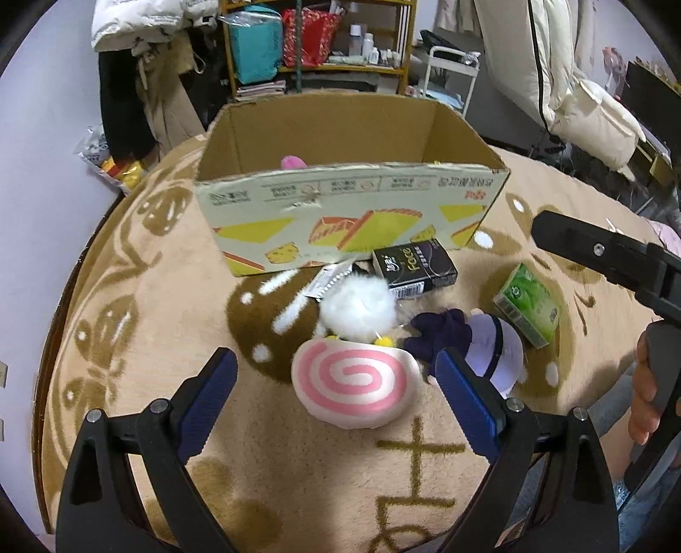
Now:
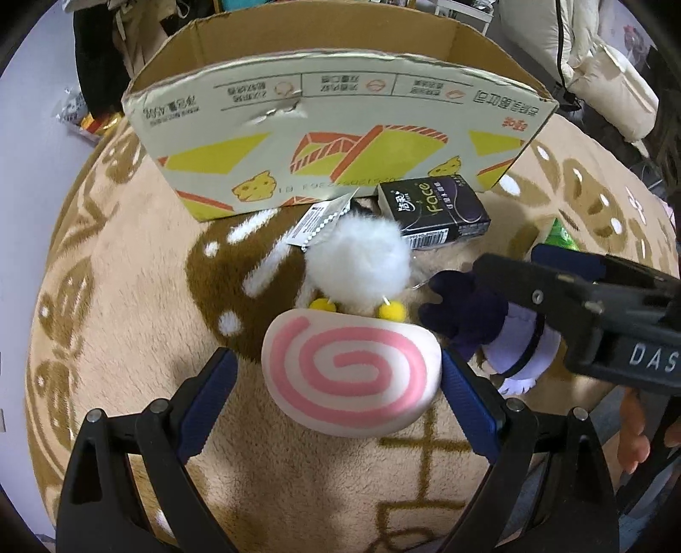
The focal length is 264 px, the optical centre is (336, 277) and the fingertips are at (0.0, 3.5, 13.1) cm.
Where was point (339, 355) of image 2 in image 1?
[347, 367]
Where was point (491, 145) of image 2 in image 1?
[458, 213]
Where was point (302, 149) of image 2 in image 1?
[318, 228]
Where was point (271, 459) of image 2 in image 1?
[290, 458]
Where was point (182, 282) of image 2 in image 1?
[222, 321]
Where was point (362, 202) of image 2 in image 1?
[361, 264]
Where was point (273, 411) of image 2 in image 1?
[293, 420]
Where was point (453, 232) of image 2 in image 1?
[428, 284]
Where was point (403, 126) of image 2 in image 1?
[387, 209]
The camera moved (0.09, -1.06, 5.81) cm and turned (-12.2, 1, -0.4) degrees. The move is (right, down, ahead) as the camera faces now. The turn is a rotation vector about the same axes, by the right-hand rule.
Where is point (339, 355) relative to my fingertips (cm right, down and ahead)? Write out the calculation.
Match in image 1: (347, 367)
Lens distortion: small
Without the rotation = (347, 367) rotated by (12.2, -1, 0.4) degrees = (342, 308)
Parallax in y = 308 - 355 = -47 px
Pixels from centre = 308 - 277 = 31 px
Depth = (focal length * move down - pixels from centre * move ahead) / parallax = (264 * (-1.06) - 31 * 5.81) / (-47) = (-279.84 - 180.11) / (-47) = -459.95 / (-47) = 9.8 cm
Right of the camera = (x - centre x) * depth / focal length = (339 - 336) * 9.8 / 264 = 0.1 cm
Down from the camera = (y - centre y) * depth / focal length = (355 - 277) * 9.8 / 264 = 2.9 cm
From the fingertips = (right, down, depth) - fingertips = (0.1, 2.9, 9.8) - (0.0, 3.5, 13.1) = (0.1, -0.6, -3.3) cm
If I closed now, would that point be between the fingertips? maybe
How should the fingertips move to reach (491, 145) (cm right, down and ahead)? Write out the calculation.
Match in image 1: (458, 213)
Lens distortion: too large to triangulate
Depth ~ 13.7 cm
Right of the camera ~ 10.3 cm
Down from the camera ~ -8.9 cm
From the fingertips = (right, down, depth) - fingertips = (10.3, -8.9, 13.7) - (0.0, 3.5, 13.1) = (10.3, -12.4, 0.6) cm
If I closed now, would that point be between the fingertips? no
